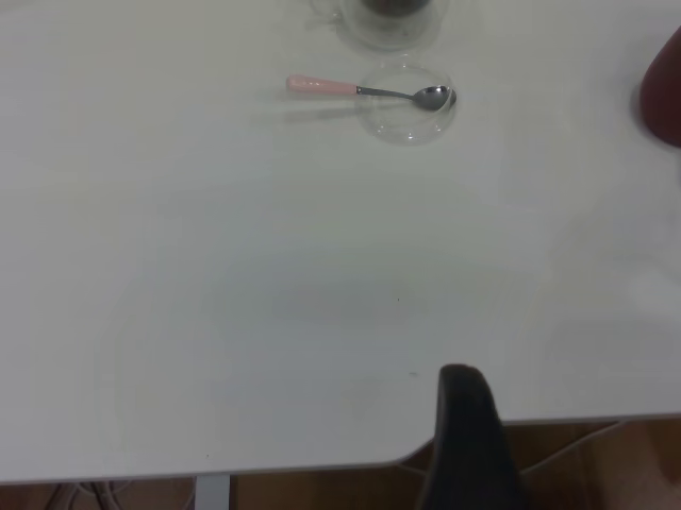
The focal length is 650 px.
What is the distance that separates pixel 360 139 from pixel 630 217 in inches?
9.13

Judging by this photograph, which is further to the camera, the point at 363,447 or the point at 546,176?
the point at 546,176

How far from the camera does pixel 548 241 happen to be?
0.523 m

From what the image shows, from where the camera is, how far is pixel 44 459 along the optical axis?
0.457m

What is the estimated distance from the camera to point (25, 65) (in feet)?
1.998

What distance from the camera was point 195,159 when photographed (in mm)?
562

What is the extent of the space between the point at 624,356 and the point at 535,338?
64 mm

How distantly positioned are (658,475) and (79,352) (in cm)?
129.5

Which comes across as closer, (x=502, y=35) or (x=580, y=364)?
(x=580, y=364)

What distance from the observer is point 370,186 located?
54.8cm

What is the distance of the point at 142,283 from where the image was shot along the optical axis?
51.3cm

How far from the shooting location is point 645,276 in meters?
0.509

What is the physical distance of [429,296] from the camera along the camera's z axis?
505mm

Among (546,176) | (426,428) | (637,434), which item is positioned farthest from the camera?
(637,434)

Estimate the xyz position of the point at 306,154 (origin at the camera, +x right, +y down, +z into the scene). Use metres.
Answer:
(-0.035, -0.094, 0.563)

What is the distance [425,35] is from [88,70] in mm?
313

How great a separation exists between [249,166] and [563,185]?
10.41 inches

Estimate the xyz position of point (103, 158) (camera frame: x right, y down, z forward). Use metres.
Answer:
(-0.209, -0.090, 0.563)

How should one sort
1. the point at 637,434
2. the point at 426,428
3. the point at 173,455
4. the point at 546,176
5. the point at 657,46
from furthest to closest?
the point at 637,434
the point at 657,46
the point at 546,176
the point at 173,455
the point at 426,428

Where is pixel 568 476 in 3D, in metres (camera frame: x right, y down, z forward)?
(0.467, 0.453, 1.391)

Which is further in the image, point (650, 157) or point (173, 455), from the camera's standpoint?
point (650, 157)

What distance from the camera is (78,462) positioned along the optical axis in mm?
456

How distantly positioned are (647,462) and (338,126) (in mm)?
1179
